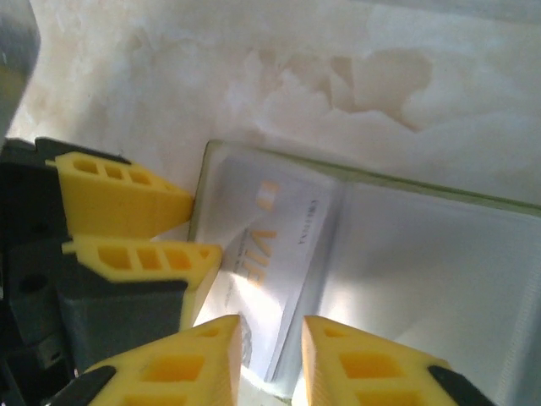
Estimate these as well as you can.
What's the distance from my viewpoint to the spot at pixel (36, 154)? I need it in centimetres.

12.6

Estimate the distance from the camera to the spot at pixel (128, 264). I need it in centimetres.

11.0

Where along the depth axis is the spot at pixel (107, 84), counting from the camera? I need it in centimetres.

21.1

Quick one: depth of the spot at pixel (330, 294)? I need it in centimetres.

13.6

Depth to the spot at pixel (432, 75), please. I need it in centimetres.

11.6

